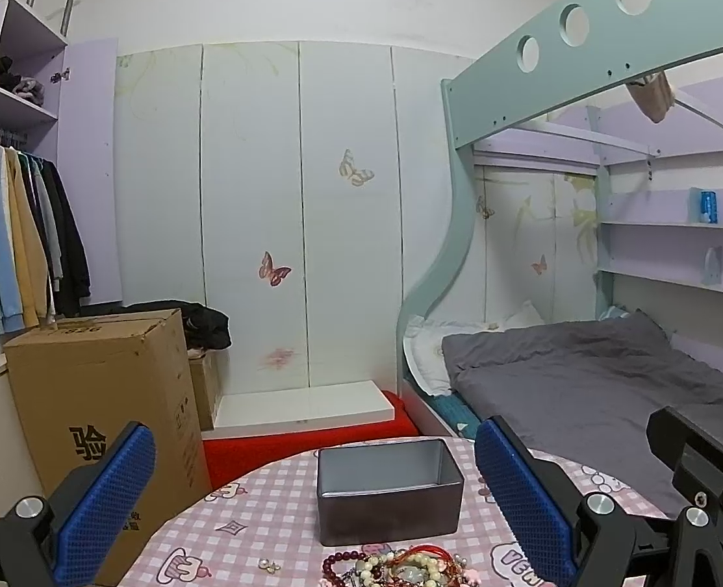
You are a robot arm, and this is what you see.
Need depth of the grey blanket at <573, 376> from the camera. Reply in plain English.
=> From where the picture was taken, the grey blanket at <573, 376> is about 119.8 cm away.
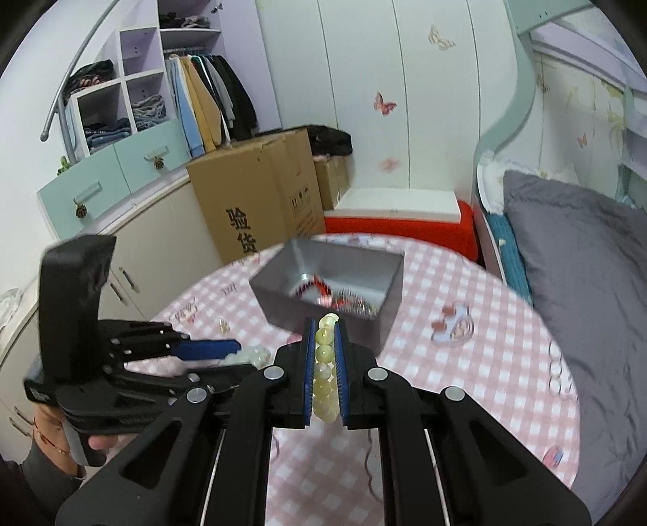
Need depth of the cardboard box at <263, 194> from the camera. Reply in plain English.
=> From where the picture was taken, the cardboard box at <263, 194> is about 84.6 cm away.
